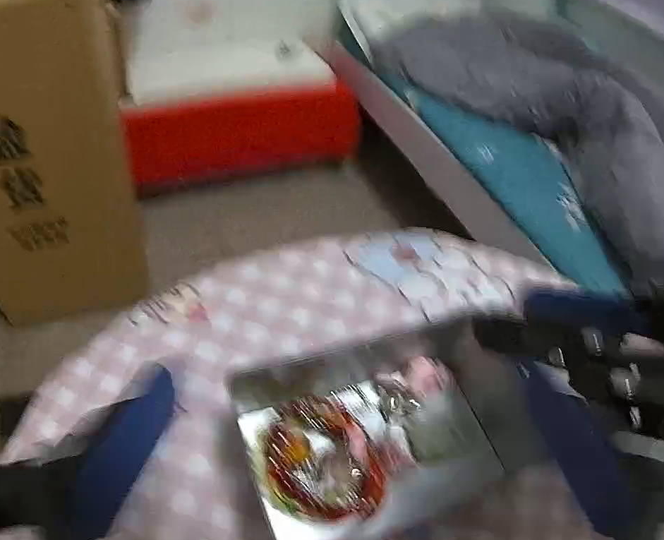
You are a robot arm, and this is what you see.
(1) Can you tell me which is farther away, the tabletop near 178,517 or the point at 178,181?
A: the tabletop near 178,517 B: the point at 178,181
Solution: B
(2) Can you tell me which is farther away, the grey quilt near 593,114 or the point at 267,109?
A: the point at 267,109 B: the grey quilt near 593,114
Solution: A
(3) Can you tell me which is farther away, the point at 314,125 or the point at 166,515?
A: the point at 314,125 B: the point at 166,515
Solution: A
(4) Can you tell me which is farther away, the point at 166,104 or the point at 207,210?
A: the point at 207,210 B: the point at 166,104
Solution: A
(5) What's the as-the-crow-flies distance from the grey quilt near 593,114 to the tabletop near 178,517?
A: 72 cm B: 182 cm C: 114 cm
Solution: C
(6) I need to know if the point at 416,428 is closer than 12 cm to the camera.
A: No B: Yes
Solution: A
